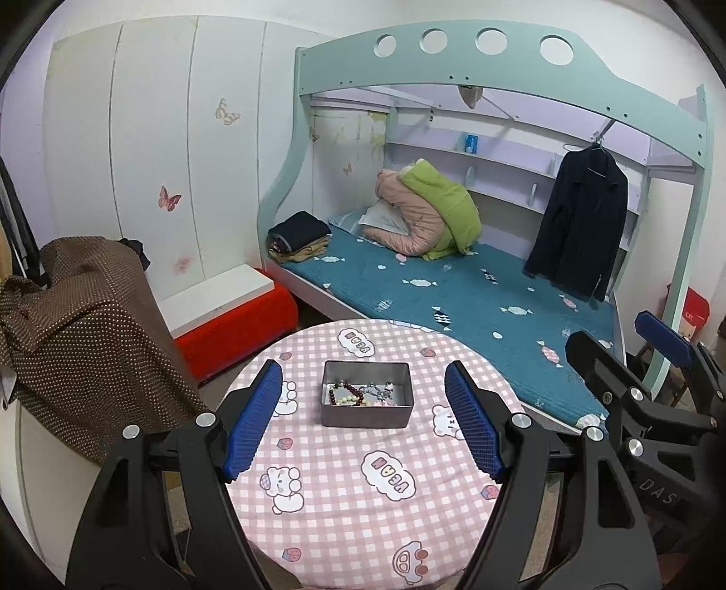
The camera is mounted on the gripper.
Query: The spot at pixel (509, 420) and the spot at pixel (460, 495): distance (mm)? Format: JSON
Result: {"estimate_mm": 364}
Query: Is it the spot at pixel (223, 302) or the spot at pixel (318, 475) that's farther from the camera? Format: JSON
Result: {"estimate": "spot at pixel (223, 302)"}
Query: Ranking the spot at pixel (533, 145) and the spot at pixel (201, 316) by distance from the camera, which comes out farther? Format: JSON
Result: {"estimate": "spot at pixel (533, 145)"}
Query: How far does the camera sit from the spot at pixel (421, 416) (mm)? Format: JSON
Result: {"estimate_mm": 444}
